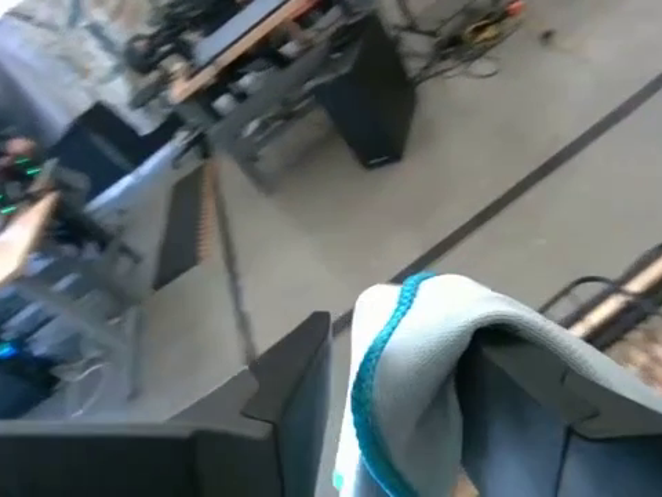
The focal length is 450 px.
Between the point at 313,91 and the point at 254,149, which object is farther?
the point at 254,149

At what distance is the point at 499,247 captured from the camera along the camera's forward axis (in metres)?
1.667

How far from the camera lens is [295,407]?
6.7 centimetres

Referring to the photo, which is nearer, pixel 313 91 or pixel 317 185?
pixel 313 91

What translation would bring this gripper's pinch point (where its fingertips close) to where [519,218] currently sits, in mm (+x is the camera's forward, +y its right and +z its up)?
(1595, 718, 136)

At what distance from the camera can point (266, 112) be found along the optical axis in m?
2.662

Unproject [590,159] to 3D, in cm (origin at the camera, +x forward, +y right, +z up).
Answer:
(168.7, 101.3, 34.7)

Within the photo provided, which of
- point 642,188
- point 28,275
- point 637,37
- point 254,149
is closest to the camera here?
point 642,188

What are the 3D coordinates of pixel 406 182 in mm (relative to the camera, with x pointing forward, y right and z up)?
(2247, 381, 331)

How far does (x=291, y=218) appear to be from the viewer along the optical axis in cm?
264.2

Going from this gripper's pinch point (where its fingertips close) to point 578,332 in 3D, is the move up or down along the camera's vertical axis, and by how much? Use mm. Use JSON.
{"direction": "down", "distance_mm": 68}

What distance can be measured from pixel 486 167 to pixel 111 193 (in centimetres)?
398.7

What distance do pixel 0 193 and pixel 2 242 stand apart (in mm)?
890

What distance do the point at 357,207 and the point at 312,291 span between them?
52.6cm

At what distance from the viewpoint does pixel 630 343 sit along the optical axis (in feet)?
1.418

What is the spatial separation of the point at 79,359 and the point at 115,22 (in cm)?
273.7

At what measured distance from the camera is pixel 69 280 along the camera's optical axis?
112.32 inches

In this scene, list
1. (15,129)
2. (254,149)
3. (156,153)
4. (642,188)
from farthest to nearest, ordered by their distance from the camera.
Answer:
(156,153)
(15,129)
(254,149)
(642,188)

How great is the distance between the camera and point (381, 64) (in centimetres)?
232.9

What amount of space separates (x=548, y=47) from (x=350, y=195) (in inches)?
51.13

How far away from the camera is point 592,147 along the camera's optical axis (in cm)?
172.3

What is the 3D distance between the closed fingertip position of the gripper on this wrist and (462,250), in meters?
1.730

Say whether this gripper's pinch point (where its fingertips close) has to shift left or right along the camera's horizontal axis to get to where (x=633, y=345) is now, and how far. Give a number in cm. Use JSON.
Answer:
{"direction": "right", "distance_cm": 28.8}

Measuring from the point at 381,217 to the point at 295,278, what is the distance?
52.5cm

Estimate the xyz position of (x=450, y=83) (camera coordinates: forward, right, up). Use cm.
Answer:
(260.8, 70.6, 97.3)

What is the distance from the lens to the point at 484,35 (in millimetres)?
2706

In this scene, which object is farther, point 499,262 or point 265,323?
point 265,323
